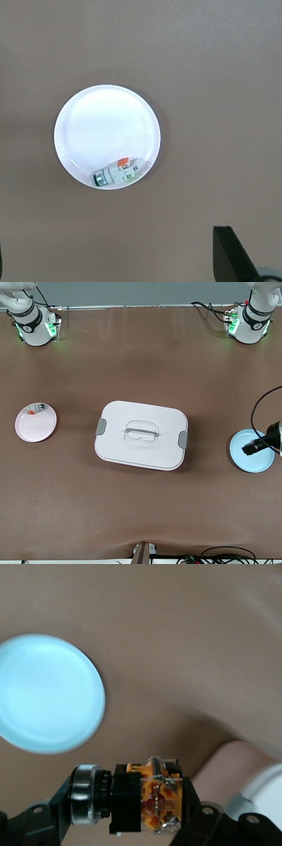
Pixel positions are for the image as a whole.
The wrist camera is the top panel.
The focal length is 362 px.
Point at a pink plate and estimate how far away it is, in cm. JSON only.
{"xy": [105, 124], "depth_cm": 63.2}
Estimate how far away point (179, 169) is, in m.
0.642
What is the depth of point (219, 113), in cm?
62.9
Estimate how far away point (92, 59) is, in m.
0.628
